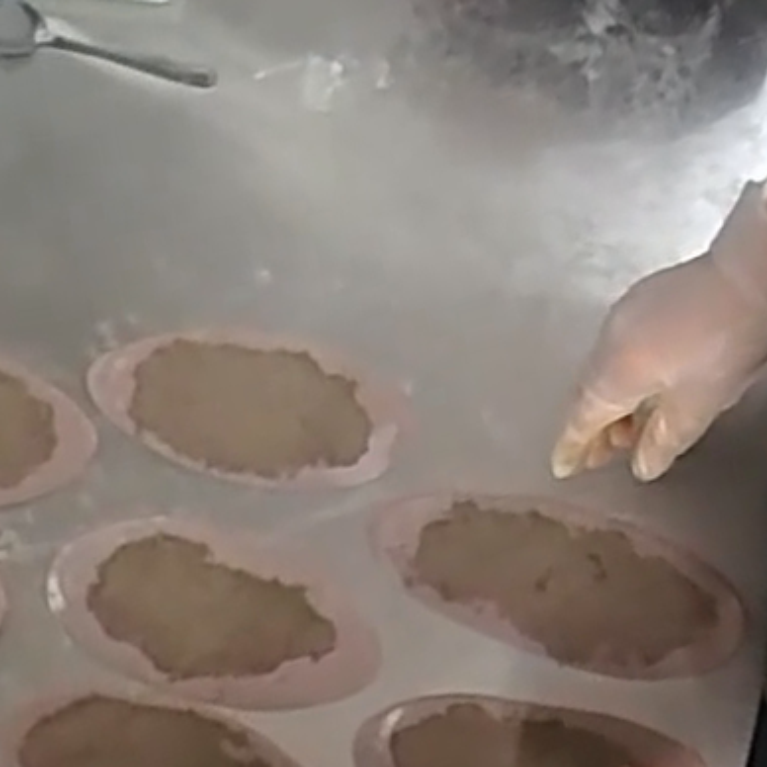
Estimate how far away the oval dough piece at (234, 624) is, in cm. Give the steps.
Edges: (58, 555), (369, 682)
Actual size: about 19.1 cm
Apparent size = sqrt((369 - 58)^2 + (682 - 555)^2) = 336 px
Focal length: about 1250 px
Distance from the camera = focal length * actual size / apparent size = 1250 * 19.1 / 336 = 71.1 cm
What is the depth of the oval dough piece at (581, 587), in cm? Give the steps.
Edges: (374, 528), (744, 634)
Actual size: about 22.2 cm
Apparent size = sqrt((744 - 374)^2 + (634 - 528)^2) = 385 px
Distance from the camera = focal length * actual size / apparent size = 1250 * 22.2 / 385 = 72.1 cm
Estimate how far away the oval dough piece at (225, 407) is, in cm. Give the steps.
Edges: (85, 375), (397, 435)
Actual size: about 18.8 cm
Apparent size = sqrt((397 - 85)^2 + (435 - 375)^2) = 318 px
Distance from the camera = focal length * actual size / apparent size = 1250 * 18.8 / 318 = 73.9 cm
